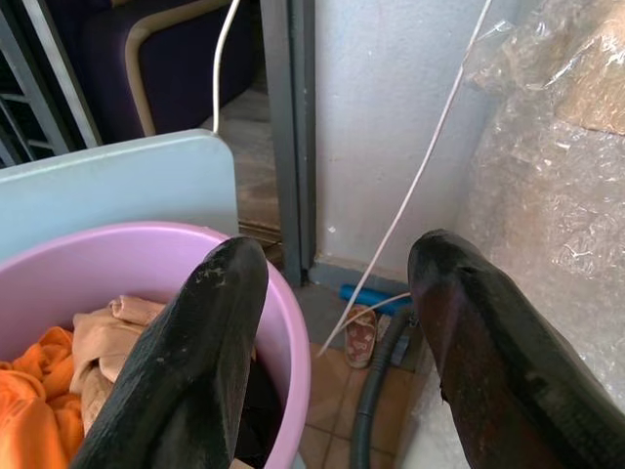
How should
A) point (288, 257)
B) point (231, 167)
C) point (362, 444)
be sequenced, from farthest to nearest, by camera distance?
point (288, 257) > point (362, 444) > point (231, 167)

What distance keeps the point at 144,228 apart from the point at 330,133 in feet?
1.711

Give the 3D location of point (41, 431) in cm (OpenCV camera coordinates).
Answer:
(-18.9, 13.8, 27.4)

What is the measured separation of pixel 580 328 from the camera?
0.652 ft

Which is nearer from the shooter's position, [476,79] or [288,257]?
[476,79]

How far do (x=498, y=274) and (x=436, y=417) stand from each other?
300 mm

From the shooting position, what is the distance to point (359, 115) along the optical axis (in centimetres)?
79.0

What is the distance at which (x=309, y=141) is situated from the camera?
82.7cm

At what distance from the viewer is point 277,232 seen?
1120 mm

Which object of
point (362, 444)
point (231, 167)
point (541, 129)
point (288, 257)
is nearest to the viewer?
point (541, 129)

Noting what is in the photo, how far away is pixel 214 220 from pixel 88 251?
0.469 feet

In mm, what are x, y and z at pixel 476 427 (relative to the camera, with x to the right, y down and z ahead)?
(30, 36, 72)

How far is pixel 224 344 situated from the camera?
0.063 m

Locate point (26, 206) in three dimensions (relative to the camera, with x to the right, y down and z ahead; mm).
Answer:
(-282, -25, 388)

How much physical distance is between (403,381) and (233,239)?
2.854 feet

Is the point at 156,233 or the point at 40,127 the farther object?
the point at 40,127

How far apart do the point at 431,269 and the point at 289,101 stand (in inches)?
28.75

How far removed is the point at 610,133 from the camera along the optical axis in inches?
6.29

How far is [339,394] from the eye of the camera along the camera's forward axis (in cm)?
86.6

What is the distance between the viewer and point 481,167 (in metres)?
0.225

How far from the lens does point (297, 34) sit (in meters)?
0.700

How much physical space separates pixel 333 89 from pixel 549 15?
63.9cm

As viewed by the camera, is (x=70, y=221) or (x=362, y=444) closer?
(x=70, y=221)
